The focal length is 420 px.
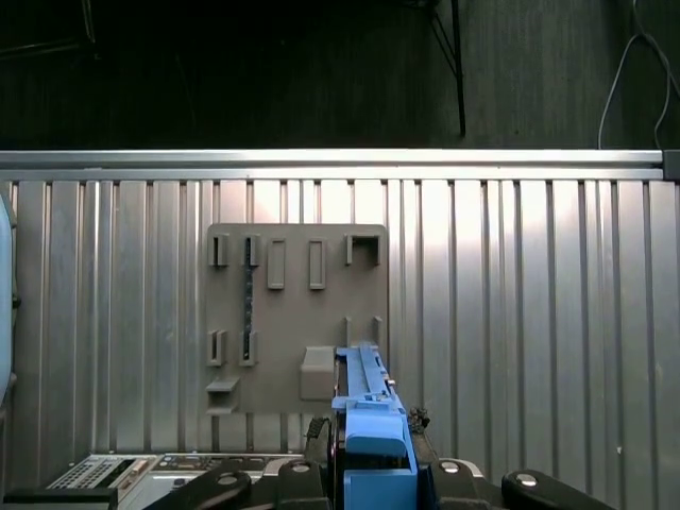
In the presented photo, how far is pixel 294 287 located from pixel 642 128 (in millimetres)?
1351

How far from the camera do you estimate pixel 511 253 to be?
0.495m

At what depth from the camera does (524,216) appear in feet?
1.629

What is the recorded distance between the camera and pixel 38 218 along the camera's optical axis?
485 millimetres

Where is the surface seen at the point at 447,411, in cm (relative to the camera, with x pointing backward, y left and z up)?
(-48.8, -12.6, -17.7)

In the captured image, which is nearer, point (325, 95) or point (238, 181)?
point (238, 181)

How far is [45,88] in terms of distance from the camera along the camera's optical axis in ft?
4.301

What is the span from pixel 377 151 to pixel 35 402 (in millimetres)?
491

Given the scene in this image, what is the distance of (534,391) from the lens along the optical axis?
1.607 ft

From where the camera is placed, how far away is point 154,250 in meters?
0.488

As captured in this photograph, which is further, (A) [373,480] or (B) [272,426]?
(B) [272,426]

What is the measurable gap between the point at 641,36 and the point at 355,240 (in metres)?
1.421

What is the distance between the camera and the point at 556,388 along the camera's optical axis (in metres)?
0.490

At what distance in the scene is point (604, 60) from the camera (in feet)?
4.258

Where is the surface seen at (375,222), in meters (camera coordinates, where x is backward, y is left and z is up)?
(-0.493, -0.042, 0.044)

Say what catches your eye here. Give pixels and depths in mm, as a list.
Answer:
- disk (367, 409): 141 mm
- grey holder plate (292, 309): 478 mm

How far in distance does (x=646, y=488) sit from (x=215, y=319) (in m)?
0.541

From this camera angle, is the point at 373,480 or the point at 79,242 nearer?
the point at 373,480
